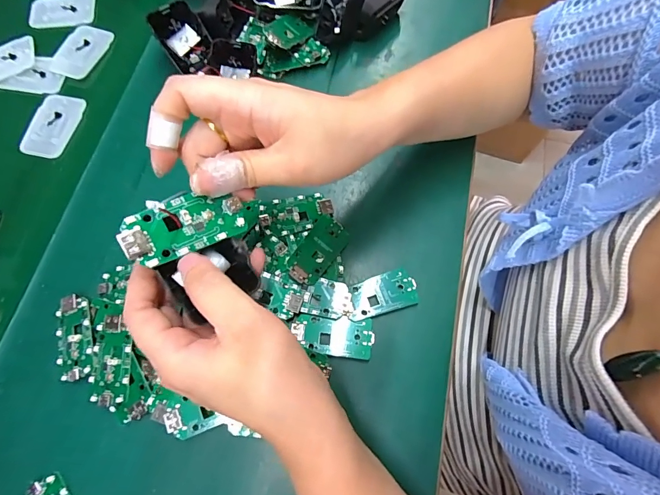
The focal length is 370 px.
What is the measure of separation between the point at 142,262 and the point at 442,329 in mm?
218

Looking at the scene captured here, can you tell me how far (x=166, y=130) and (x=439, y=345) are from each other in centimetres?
23.8

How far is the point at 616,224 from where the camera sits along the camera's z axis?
0.673ft

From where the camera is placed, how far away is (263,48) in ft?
1.227

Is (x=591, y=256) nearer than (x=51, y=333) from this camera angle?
Yes

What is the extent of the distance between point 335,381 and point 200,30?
0.349 m

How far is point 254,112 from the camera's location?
0.601ft

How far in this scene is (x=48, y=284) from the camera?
0.304 meters

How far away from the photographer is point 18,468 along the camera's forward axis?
264 mm

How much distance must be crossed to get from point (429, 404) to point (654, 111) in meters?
0.225

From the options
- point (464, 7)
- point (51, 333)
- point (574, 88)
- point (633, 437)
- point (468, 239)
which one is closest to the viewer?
point (633, 437)

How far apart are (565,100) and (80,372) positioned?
413mm

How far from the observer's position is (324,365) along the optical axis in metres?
0.282

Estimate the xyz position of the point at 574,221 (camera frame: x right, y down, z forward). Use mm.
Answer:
(145, -15, 220)

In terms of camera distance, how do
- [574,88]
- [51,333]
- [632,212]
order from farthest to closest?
1. [51,333]
2. [574,88]
3. [632,212]

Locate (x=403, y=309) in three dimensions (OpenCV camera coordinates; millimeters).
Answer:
(59, 50, 296)

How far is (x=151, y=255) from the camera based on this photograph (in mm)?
189

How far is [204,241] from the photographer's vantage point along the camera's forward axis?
0.662ft

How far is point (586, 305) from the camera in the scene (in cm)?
21.5

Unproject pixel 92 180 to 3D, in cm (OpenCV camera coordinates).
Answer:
(-21.4, -6.0, 33.3)

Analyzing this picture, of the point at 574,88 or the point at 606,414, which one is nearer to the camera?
the point at 606,414

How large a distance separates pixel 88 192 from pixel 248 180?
0.213 m

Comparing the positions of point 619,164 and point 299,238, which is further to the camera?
point 299,238
